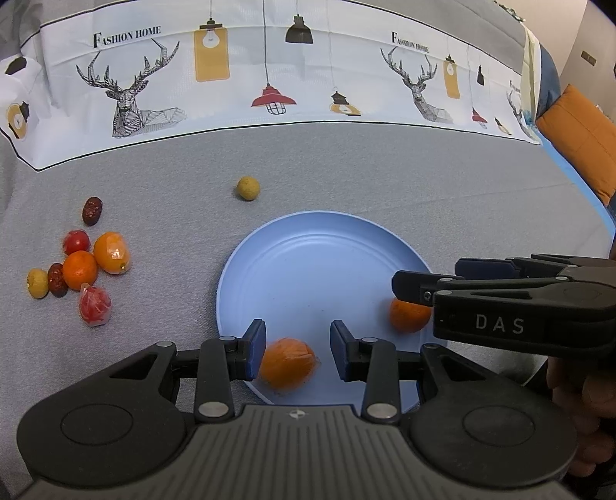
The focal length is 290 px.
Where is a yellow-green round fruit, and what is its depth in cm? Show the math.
Position in the image: (247, 187)
Edge pixels: (237, 183), (259, 194)
Span in the image = √((259 - 237)² + (194 - 183)²) = 25 px
Physical span ≈ 2.8 cm
Distance = focal length · physical span / span in the image = 290 · 2.8 / 25 = 32.5 cm
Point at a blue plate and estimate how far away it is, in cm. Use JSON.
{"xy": [308, 269], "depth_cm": 26.5}
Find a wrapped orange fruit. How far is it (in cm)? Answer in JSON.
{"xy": [287, 368], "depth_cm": 17.9}
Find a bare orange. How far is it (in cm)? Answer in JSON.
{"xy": [408, 317], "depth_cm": 22.9}
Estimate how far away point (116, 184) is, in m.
0.296
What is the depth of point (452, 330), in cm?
10.6
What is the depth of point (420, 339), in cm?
23.8
